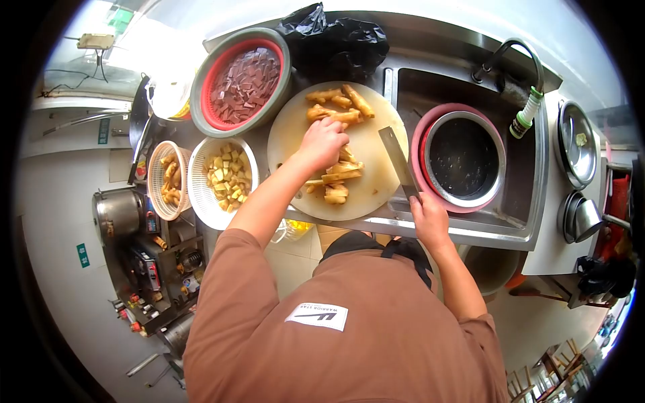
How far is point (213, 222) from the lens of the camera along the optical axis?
553 millimetres

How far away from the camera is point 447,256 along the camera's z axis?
344 mm

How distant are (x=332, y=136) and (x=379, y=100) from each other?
0.597 ft

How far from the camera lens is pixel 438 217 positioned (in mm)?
367

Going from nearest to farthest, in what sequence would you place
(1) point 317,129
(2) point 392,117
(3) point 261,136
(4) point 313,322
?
(4) point 313,322 → (1) point 317,129 → (2) point 392,117 → (3) point 261,136

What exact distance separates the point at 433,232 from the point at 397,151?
17.7 cm

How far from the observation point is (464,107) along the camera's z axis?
0.500 m

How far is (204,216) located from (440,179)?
76.0cm

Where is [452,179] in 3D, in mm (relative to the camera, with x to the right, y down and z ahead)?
(410, -93, 602)

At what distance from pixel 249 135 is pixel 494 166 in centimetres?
79.1

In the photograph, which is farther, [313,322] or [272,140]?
[272,140]

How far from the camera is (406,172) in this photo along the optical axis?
16.33 inches

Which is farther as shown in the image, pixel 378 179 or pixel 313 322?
pixel 378 179

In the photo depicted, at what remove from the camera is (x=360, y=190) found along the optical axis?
51.7 centimetres

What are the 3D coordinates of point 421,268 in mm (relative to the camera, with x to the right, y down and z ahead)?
(263, 175, 529)

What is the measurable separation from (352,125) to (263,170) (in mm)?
282

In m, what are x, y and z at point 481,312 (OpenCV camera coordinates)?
(0.305, 0.210, 0.292)

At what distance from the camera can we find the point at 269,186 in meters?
0.358

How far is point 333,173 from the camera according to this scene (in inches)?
19.39

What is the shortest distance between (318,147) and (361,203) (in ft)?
0.627

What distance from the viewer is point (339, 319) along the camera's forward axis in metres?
0.226

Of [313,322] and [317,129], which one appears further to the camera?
[317,129]

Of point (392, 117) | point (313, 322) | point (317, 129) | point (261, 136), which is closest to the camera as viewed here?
point (313, 322)
